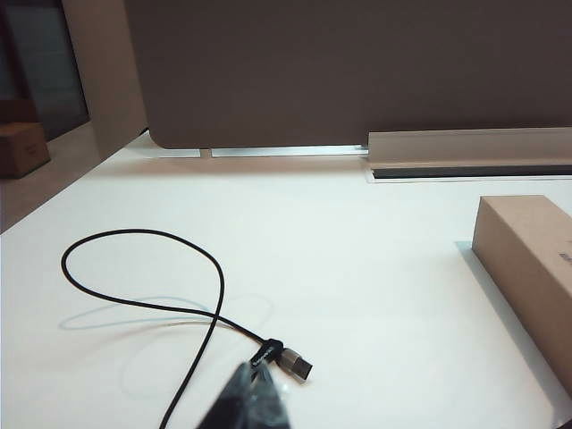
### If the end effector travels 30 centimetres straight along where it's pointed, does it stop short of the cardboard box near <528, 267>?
No

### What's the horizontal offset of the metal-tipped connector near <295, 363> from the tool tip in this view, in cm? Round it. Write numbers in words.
Right: one centimetre

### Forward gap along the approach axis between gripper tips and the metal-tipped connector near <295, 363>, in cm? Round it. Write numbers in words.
Fifteen centimetres

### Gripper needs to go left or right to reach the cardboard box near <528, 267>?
Right

